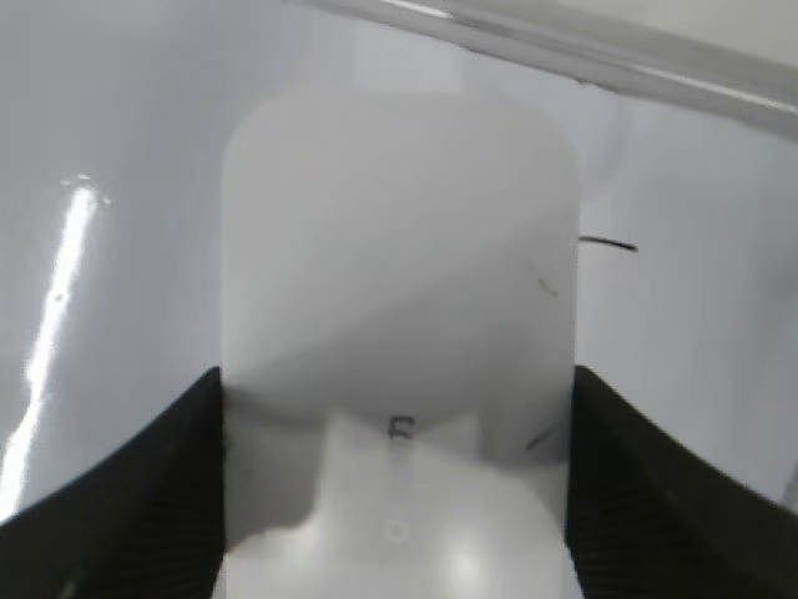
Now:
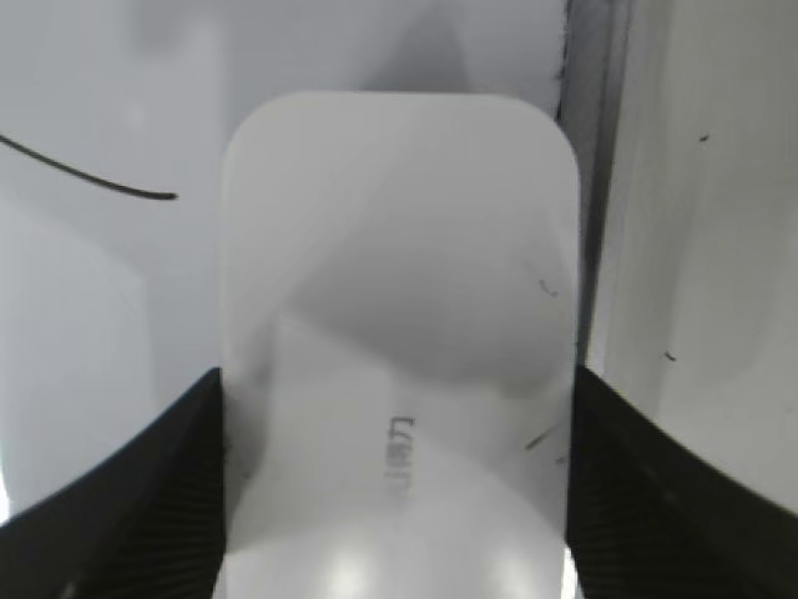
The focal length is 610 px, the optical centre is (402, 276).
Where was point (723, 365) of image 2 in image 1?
out of view
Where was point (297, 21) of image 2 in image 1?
[694, 349]
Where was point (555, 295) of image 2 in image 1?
moved
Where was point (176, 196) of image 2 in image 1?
hidden
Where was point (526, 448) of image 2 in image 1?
moved
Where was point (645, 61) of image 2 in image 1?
out of view
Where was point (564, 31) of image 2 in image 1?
out of view
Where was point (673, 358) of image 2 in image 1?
out of view
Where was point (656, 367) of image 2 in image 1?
out of view
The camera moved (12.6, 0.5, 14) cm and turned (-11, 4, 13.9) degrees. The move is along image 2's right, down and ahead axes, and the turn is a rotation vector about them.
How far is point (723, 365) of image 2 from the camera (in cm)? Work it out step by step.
In image 1: out of view, so can't triangulate
Depth ≈ 16.5 cm
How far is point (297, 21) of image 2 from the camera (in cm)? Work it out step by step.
In image 1: (694, 349)
Lens distortion: small
Without the rotation = (694, 349) rotated by (11, -4, -13.9) degrees = (640, 167)
Parallax in x = 640 - 297 = 343 px
Pixels from centre = 640 - 402 = 238 px
Depth = (focal length × move right - pixels from centre × move ahead) / parallax = (610 × 12.6 - 238 × 14) / 343 = (7686 - 3332) / 343 = 4354 / 343 = 12.7 cm
